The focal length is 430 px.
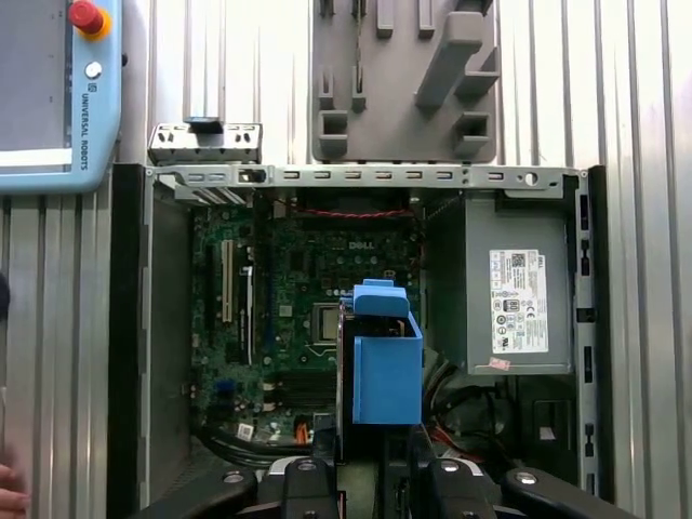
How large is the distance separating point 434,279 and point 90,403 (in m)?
0.396

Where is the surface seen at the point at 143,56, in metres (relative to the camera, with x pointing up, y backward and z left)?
(0.238, -0.483, 0.232)

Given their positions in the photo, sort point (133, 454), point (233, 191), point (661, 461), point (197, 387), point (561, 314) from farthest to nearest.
point (661, 461)
point (197, 387)
point (233, 191)
point (561, 314)
point (133, 454)

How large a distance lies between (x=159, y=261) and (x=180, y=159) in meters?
0.086

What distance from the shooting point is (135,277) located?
30.0 centimetres

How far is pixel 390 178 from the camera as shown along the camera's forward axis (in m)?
0.306

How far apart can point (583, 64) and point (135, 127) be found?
521mm

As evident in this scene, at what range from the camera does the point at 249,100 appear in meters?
0.483

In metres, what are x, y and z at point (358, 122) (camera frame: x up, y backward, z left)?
(0.159, -0.478, -0.013)

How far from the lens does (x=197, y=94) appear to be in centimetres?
48.2

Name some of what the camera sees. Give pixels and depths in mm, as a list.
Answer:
- disk (387, 367): 121 mm
- teach pendant (54, 98): 447 mm
- grey power supply box (517, 297): 320 mm

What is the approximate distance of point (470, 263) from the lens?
321 millimetres

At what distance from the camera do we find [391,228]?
18.13 inches

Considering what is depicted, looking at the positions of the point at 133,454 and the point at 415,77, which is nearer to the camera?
the point at 133,454

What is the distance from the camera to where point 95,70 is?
1.440 ft

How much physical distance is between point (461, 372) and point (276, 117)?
0.349 metres

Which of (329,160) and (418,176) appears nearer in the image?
(418,176)

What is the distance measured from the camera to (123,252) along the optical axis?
30.0 cm
